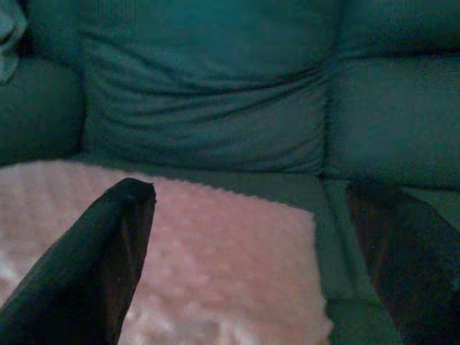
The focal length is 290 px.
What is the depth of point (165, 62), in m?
0.494
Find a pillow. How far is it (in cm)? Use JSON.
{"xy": [203, 84], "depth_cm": 49.7}
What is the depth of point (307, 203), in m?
0.447
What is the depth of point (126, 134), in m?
0.532
